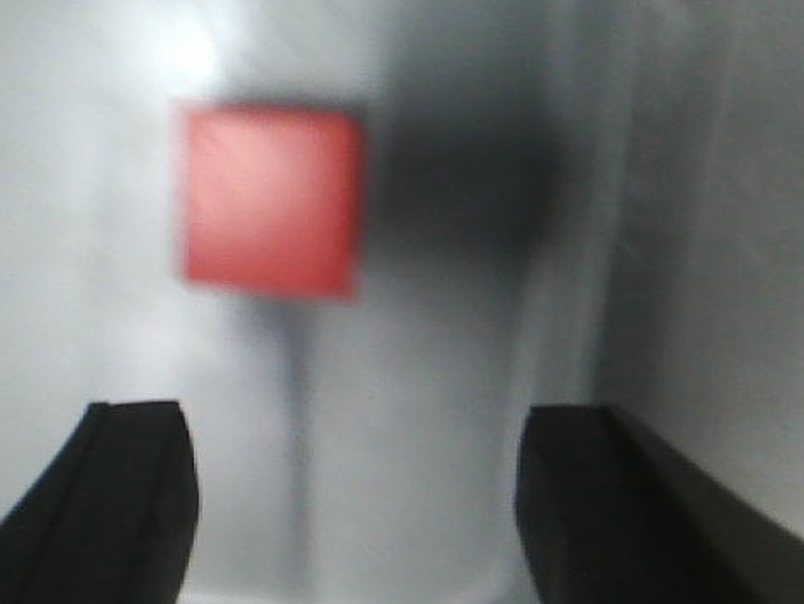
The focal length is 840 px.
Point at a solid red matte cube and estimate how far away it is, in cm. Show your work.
Location: (271, 199)
Edges: (186, 198), (360, 203)
Apparent span = √((360 − 186)² + (203 − 198)²) = 174 px
Physical span ≈ 3.5 cm
Distance from the camera = focal length × physical span / apparent span = 840 × 3.5 / 174 = 16.9 cm
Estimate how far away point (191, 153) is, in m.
0.170
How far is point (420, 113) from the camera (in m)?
0.196
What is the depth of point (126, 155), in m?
0.199
